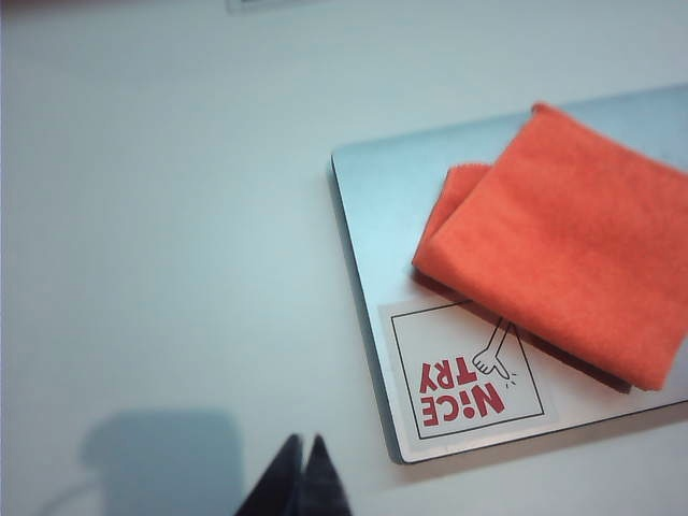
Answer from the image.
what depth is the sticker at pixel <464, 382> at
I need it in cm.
Around 29.8 centimeters.

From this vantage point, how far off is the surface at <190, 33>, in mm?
Its depth is about 447 millimeters.

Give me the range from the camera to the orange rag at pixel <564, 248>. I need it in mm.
Approximately 313 millimeters.

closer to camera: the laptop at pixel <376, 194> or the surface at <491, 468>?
The surface at <491, 468> is in front.

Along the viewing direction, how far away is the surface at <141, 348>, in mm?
Looks like 329 millimeters.

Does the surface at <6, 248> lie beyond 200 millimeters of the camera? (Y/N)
Y

